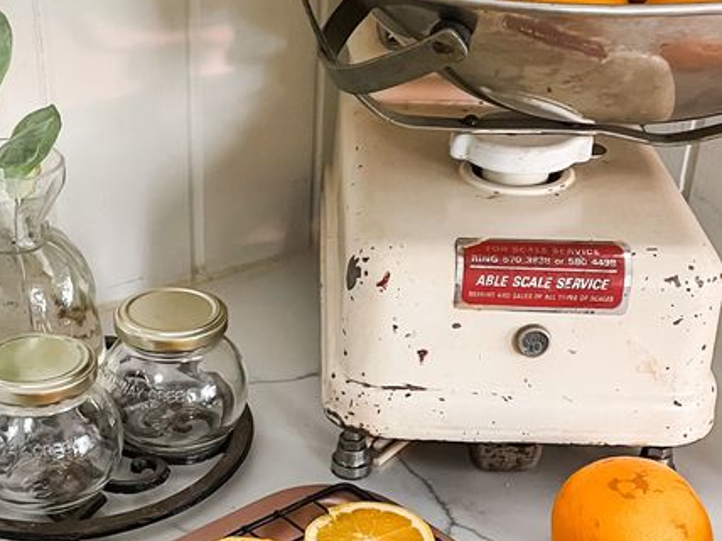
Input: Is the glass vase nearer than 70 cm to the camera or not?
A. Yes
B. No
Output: B
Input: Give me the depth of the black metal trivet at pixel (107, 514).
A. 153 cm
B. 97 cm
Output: B
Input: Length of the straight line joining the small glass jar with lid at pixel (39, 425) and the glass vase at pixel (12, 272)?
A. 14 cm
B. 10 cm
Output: B
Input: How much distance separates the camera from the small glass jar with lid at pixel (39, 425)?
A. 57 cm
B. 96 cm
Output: B
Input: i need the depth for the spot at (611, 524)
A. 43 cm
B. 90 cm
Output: B
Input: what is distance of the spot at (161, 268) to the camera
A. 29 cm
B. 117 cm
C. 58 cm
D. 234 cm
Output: B
